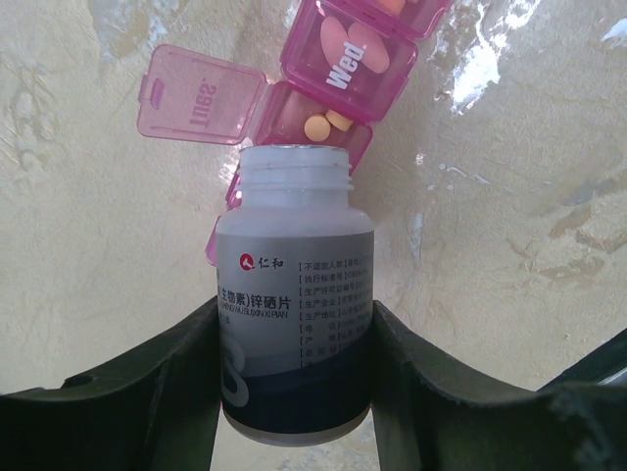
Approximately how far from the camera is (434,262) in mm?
182

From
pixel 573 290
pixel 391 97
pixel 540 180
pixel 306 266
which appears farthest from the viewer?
pixel 573 290

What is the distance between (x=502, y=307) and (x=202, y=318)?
149mm

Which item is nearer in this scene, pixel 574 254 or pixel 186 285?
pixel 574 254

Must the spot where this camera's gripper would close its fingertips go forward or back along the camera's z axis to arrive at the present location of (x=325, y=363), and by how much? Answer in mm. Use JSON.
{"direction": "back", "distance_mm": 41}

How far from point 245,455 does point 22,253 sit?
207mm

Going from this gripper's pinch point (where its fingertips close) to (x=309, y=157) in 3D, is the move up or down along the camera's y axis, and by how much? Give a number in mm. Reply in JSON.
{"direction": "up", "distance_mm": 47}

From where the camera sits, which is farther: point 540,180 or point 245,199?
point 540,180

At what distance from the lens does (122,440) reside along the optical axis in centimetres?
6.4

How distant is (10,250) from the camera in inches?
8.24

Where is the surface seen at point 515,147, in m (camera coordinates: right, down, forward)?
(0.078, -0.036, 0.150)

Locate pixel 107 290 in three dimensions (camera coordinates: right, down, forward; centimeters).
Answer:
(-12.1, 3.0, 21.6)

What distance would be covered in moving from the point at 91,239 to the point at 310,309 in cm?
15.2

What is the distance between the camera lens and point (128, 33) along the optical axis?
14.5 centimetres

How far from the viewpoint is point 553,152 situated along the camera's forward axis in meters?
0.149

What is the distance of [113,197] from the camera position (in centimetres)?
18.4

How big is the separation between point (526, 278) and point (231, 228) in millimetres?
145

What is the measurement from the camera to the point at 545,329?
19.4 cm

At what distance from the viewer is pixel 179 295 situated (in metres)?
0.211

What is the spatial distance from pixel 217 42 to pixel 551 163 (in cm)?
13.9

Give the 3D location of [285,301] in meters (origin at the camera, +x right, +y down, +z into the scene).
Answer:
(-0.009, 0.017, 0.102)

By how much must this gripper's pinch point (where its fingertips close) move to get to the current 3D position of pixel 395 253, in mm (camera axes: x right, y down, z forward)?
(44, -17, 34)

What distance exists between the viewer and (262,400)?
0.353 feet

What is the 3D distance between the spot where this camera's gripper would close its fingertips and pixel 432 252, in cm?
7.1

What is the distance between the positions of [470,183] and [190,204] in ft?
0.415

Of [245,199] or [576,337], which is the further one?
[576,337]

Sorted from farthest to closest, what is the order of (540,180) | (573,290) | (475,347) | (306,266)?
(475,347) → (573,290) → (540,180) → (306,266)
